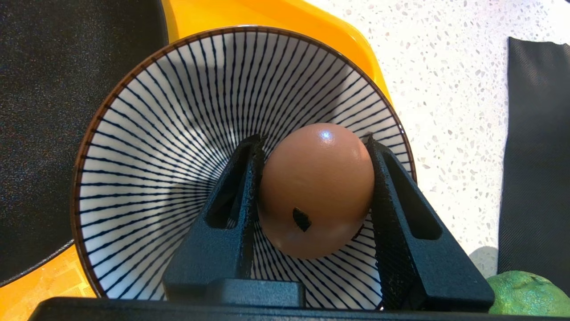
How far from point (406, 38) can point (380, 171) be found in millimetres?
144

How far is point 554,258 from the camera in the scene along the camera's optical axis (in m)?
0.216

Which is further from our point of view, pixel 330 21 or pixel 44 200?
pixel 330 21

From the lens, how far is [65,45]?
127 mm

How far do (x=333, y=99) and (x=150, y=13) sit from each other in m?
0.092

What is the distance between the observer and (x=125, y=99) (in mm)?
91

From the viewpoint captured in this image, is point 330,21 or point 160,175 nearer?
point 160,175

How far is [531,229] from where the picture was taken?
21.5 cm

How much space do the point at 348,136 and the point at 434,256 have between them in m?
0.045

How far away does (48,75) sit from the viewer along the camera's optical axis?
12.5 centimetres

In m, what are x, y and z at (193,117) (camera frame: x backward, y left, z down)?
(-0.121, 0.039, -0.018)

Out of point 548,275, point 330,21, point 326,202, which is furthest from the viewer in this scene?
point 548,275

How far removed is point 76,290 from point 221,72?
111 mm

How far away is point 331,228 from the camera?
0.098 m

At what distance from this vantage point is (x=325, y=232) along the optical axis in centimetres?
9.9

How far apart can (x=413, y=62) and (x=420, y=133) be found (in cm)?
5.1

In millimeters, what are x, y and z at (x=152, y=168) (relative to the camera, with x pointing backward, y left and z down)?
(-113, 53, 3)

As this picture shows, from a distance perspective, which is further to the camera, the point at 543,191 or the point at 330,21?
the point at 543,191

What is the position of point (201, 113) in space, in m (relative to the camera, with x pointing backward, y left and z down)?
(-0.123, 0.036, -0.020)

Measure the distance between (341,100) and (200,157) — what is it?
2.67 inches

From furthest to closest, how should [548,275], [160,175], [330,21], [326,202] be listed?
[548,275] > [330,21] > [160,175] > [326,202]

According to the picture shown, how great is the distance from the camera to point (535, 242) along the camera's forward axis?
0.214 metres

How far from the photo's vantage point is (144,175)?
111mm
